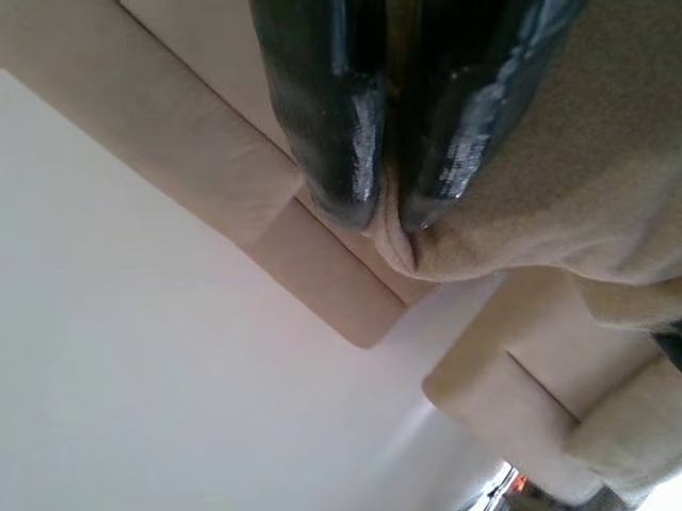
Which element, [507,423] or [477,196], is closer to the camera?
[477,196]

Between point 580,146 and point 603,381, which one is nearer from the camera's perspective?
point 580,146

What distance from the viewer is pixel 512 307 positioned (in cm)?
91.1

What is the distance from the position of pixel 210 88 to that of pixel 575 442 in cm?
104.7

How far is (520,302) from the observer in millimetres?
903

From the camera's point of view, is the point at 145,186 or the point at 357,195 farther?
the point at 145,186

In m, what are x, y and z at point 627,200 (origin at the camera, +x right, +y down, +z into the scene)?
(0.063, -0.013, 0.094)

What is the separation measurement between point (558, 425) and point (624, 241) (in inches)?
39.82

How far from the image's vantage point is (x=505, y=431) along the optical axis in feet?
3.053

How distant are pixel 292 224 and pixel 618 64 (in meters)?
1.004

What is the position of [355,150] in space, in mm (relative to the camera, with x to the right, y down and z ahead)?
(2, -16, 64)

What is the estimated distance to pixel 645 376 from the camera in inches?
34.98

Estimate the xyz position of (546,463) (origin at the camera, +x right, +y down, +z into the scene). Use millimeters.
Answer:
(463, 464, 960)

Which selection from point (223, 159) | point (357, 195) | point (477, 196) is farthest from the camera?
point (223, 159)

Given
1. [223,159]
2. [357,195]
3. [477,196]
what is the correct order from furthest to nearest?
[223,159] → [477,196] → [357,195]

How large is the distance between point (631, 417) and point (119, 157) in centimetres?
117.1

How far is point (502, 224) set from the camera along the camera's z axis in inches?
3.89

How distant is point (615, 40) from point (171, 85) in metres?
0.855

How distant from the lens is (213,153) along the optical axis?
0.822m

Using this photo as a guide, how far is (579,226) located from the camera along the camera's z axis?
9.9 centimetres

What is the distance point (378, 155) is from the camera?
0.070 m

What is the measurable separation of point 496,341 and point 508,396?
0.126 m

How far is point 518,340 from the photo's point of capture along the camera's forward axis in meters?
0.893
